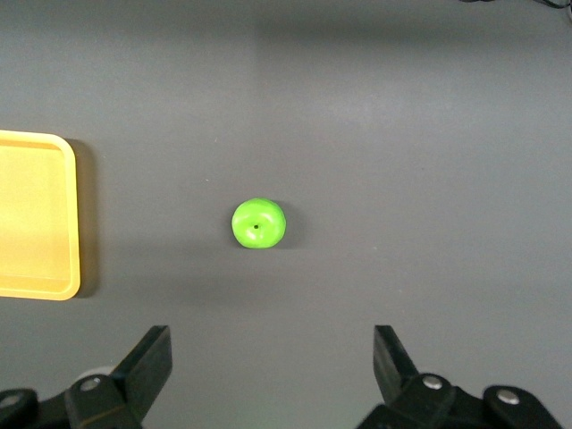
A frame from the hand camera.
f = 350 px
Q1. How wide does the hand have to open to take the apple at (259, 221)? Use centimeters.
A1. Approx. 7.7 cm.

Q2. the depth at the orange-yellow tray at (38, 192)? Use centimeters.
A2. Approx. 55.5 cm.

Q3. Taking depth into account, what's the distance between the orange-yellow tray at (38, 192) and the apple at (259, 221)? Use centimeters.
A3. Approx. 37.2 cm.

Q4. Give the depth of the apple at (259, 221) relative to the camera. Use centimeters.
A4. Approx. 49.1 cm.

